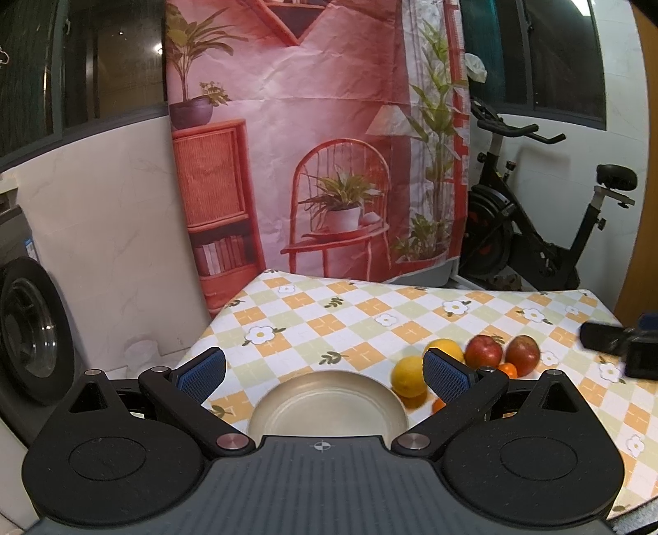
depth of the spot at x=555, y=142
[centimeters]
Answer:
107.2 cm
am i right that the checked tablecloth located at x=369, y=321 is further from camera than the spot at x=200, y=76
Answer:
Nope
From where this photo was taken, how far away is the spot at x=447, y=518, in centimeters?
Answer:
3.7 cm
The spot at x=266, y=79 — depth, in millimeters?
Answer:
765 mm
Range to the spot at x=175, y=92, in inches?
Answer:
26.0 in
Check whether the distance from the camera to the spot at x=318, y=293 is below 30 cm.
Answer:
Nope
